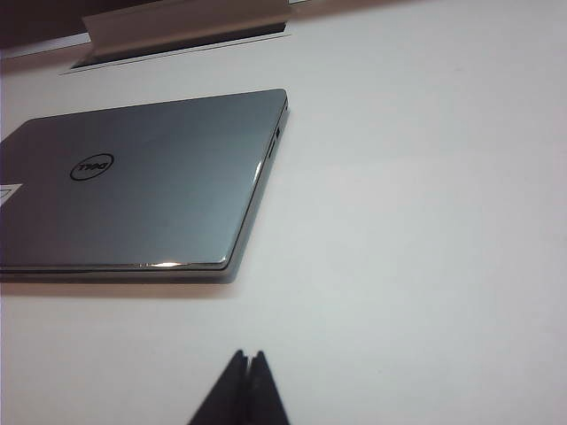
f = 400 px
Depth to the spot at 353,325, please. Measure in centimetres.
It's 21.6 cm away.
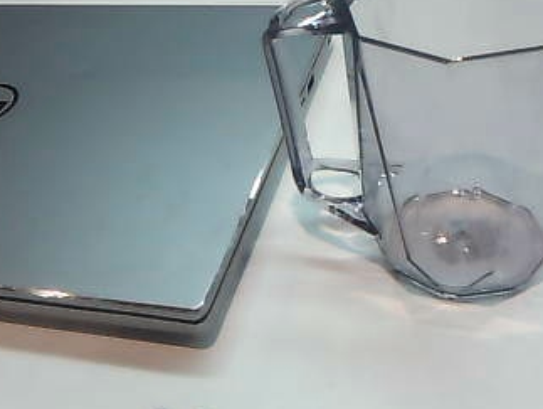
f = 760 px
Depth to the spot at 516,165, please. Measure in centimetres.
It's 23.6 cm away.
